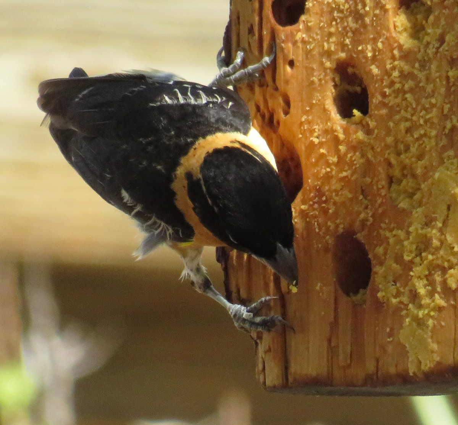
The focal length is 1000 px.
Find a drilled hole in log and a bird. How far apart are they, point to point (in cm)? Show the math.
Drilled hole in log: at (352, 265), depth ~ 42.6 cm
Bird: at (179, 166), depth ~ 45.1 cm
Difference in the image plane ~ 8.6 cm
Depth difference = 45.1 - 42.6 = 2.5 cm
Straight-line distance = sqrt(difference in the image plane**2 + depth difference**2) = sqrt(8.6**2 + 2.5**2) = 9.0 cm
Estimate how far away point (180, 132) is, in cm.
46.1
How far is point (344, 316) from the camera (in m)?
0.414
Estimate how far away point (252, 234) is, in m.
0.397
